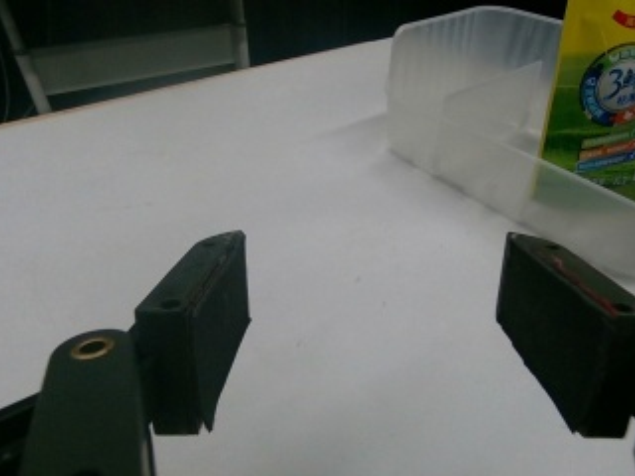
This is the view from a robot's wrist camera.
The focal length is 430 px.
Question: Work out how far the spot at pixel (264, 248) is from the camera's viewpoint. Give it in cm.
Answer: around 26.6 cm

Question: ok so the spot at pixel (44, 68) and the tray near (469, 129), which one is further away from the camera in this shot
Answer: the spot at pixel (44, 68)

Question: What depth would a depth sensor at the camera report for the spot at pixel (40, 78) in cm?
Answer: around 141.8 cm

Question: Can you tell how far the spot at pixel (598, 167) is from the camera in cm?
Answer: around 27.2 cm

